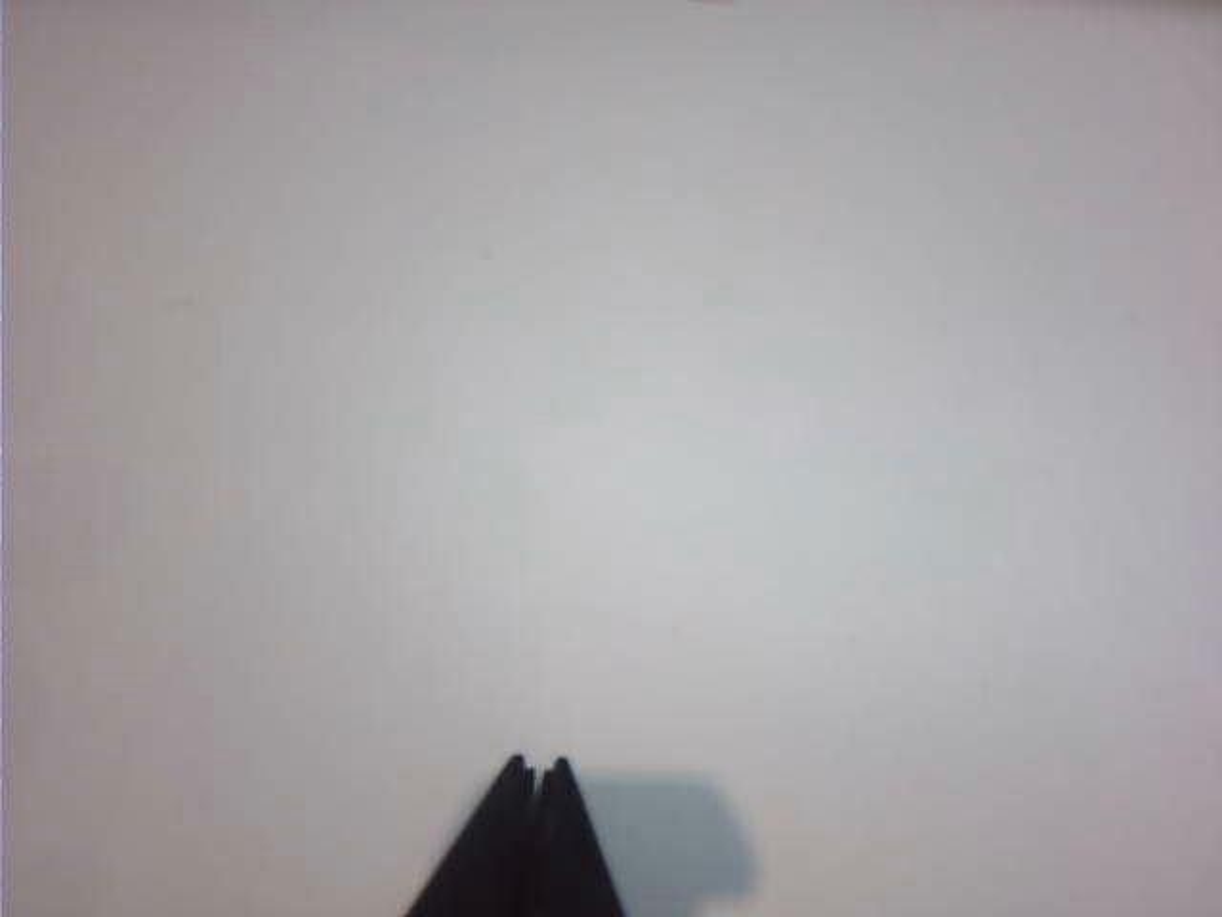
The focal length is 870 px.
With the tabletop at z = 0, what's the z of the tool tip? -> I'd estimate 180 millimetres.
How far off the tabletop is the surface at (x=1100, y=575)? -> Its height is 0 millimetres.
